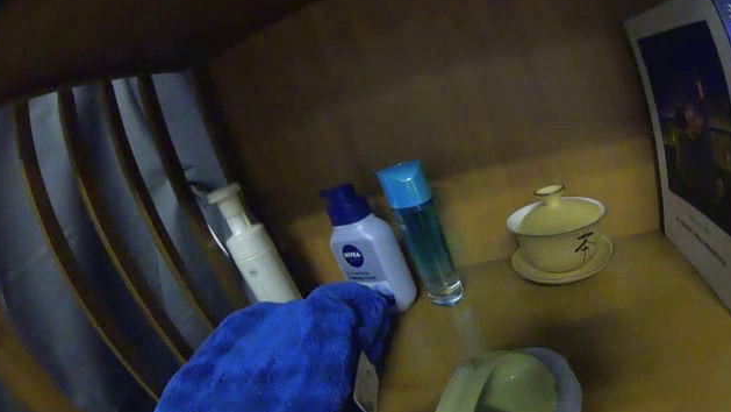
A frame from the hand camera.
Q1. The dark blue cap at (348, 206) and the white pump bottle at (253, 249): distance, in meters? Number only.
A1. 0.123

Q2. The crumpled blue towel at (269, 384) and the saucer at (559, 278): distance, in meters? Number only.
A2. 0.229

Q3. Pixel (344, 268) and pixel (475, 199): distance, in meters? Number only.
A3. 0.147

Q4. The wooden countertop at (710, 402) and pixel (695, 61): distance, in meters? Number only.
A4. 0.217

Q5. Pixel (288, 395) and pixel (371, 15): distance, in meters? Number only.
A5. 0.367

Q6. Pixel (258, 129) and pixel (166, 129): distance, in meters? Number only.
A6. 0.110

